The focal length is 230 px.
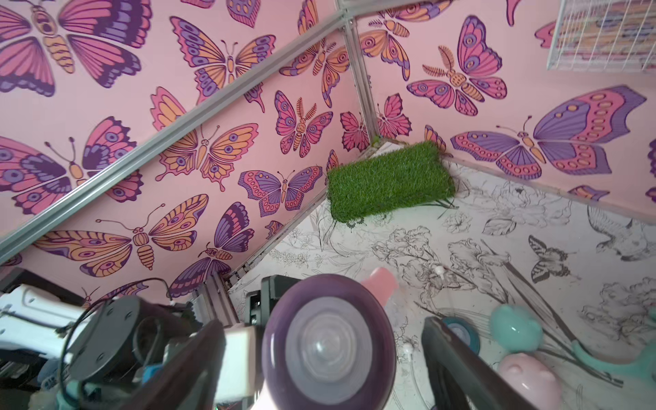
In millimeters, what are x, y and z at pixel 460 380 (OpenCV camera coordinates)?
(43, 52, 71)

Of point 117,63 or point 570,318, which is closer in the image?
point 570,318

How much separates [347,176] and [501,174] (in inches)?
16.07

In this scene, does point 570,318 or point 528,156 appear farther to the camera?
point 528,156

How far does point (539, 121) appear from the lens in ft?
1.58

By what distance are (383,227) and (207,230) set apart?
50.2cm

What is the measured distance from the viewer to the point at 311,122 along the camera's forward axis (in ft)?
2.41

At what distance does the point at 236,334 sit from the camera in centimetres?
13.4

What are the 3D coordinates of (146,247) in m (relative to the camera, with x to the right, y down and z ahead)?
(-0.453, 0.111, 0.594)

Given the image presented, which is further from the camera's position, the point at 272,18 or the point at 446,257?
the point at 272,18

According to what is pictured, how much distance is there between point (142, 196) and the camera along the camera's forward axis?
21.53 inches

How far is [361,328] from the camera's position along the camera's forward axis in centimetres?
10.9

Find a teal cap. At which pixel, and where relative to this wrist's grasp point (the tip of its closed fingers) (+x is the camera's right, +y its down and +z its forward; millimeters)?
(516, 328), offset (300, 134, 261)

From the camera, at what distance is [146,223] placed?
0.57m

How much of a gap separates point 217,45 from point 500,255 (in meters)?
0.74

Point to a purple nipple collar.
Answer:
(328, 341)

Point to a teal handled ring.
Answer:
(603, 362)

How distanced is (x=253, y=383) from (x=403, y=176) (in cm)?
60.6

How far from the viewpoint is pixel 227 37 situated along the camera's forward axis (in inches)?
20.74

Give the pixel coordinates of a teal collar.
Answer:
(459, 331)

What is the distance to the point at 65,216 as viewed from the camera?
1.511 ft
